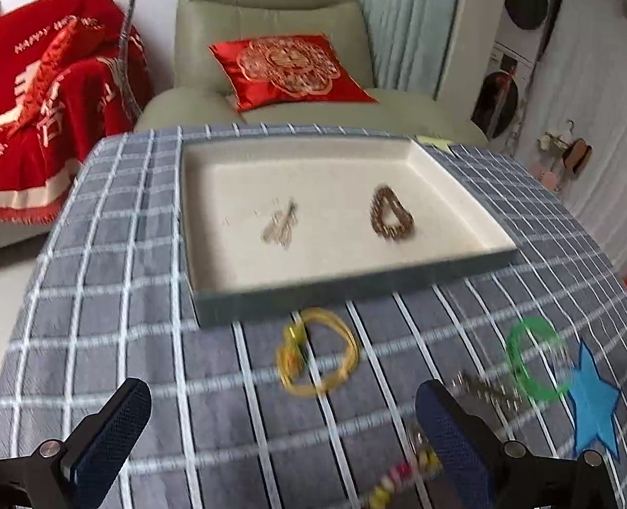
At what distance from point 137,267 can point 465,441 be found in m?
0.232

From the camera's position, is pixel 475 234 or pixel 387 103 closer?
pixel 475 234

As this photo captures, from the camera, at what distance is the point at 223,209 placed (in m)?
0.272

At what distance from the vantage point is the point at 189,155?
307mm

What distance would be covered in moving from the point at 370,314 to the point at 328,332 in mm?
36

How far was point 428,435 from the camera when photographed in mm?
90

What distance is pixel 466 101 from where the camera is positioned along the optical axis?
4.001 feet

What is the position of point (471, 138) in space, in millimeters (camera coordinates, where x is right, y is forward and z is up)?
(469, 822, 351)

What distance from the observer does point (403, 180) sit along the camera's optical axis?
367mm

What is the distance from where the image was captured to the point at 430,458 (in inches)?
5.80

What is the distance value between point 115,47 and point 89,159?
984mm

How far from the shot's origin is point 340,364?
0.185 meters

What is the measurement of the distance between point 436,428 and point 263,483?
0.096 metres

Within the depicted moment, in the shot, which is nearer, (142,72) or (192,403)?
(192,403)

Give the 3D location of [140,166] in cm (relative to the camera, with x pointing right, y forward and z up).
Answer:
(-19.4, 31.7, 10.6)

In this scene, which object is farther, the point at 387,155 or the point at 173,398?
the point at 387,155

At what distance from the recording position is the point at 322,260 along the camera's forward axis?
243 mm

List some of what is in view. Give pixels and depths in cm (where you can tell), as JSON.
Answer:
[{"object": "silver clip", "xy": [483, 390], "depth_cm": 18.2}, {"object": "small metal hairpin", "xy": [282, 226], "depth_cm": 26.5}, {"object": "yellow bracelet", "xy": [317, 351]}, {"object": "blue felt star", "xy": [593, 400]}, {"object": "cream tray", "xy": [228, 266], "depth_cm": 22.5}, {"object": "cloth", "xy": [123, 298], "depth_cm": 19.3}]
